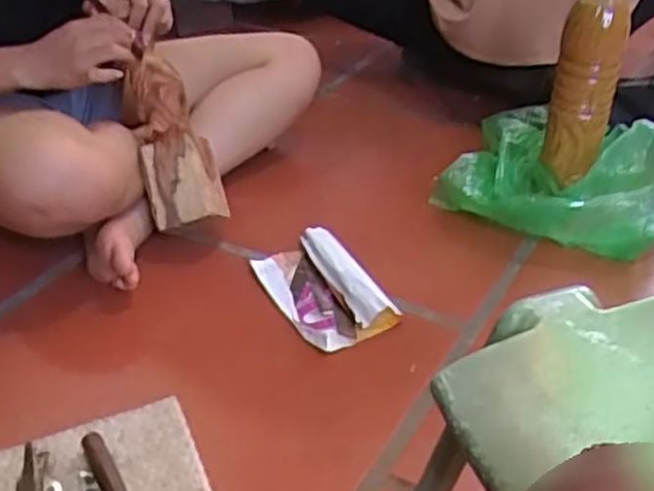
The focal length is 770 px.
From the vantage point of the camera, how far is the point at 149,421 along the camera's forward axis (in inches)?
29.60

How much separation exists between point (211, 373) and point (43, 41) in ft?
1.42

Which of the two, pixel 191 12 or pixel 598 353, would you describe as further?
pixel 191 12

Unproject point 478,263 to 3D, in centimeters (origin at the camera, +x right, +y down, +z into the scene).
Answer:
(20.4, 2.4, 102.6)

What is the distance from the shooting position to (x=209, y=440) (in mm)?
784

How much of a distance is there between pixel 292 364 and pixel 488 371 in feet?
1.37

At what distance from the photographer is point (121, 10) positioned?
0.96 m

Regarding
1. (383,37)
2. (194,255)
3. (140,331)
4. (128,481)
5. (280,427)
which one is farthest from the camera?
(383,37)

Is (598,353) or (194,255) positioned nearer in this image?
(598,353)

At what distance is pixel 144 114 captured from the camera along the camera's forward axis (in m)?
1.02

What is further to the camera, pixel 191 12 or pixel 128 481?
pixel 191 12

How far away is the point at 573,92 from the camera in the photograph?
3.228 ft

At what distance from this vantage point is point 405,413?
767mm

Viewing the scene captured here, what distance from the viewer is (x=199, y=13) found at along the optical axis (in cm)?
162.1

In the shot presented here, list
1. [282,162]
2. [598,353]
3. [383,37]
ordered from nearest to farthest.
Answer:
[598,353], [282,162], [383,37]

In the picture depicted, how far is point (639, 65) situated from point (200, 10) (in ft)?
2.94

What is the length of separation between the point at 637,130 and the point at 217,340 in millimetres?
580

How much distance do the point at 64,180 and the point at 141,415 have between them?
0.26 meters

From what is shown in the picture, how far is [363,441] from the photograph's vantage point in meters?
0.76

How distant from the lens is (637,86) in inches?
48.35

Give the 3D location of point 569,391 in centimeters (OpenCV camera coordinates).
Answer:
(13.8, 8.3, 43.0)

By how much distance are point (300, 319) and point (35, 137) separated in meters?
0.35

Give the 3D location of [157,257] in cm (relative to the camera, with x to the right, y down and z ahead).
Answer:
(-21.5, 1.6, 97.9)
